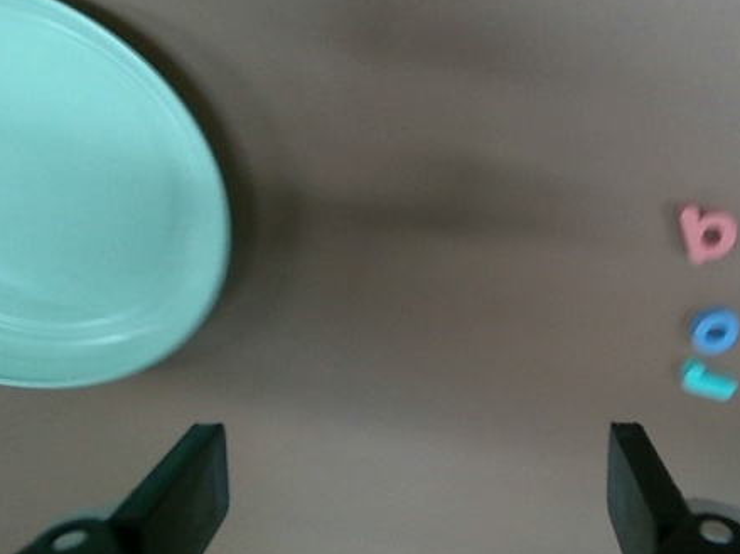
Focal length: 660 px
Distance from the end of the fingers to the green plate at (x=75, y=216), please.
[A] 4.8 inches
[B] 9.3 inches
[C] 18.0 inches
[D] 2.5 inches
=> [B]
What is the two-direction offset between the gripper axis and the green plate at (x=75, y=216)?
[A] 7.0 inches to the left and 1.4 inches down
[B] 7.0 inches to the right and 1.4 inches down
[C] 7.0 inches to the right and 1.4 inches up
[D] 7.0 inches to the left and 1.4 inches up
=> [D]
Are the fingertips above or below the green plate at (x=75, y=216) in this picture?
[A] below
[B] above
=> [A]
